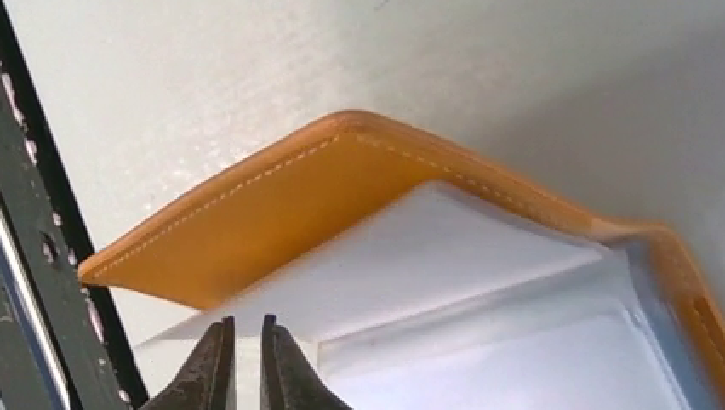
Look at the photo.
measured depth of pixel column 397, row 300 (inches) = 7
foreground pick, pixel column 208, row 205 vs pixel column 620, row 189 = pixel column 208, row 205
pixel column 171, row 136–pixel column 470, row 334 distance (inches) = 5
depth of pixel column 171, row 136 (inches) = 10
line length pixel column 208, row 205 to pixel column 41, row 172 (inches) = 8
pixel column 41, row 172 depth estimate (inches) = 12
